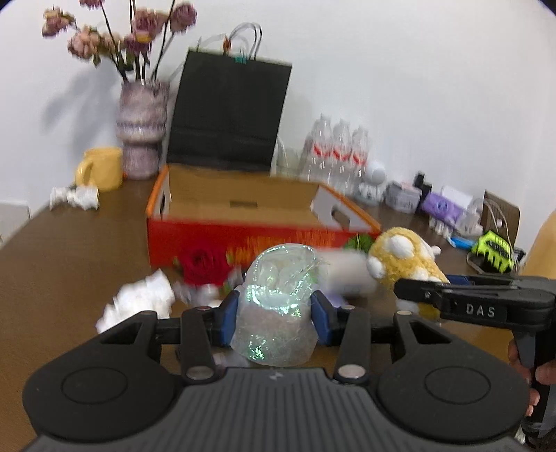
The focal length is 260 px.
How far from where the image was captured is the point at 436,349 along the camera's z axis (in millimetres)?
61

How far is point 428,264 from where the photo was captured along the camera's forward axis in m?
0.210

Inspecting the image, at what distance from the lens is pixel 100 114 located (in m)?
0.558

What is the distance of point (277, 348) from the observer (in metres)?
0.131

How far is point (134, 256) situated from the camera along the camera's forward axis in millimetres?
309

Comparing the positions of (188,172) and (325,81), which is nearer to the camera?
(188,172)

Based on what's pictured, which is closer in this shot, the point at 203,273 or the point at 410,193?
the point at 203,273

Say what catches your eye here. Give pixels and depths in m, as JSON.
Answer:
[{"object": "shiny iridescent pouch", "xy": [278, 306], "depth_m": 0.136}, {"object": "open red cardboard box", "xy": [243, 240], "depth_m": 0.309}]

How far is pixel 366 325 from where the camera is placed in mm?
87

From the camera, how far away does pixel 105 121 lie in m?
0.571

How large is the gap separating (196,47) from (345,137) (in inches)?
19.55

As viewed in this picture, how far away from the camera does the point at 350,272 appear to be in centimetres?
31.6

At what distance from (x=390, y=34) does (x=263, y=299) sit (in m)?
0.889

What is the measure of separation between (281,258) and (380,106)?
76.5 centimetres

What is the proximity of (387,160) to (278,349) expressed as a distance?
0.831m

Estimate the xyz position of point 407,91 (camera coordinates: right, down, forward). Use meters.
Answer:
(0.438, -0.471, 0.693)

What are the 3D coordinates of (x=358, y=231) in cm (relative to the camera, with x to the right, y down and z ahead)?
(11.7, -0.2, 35.8)
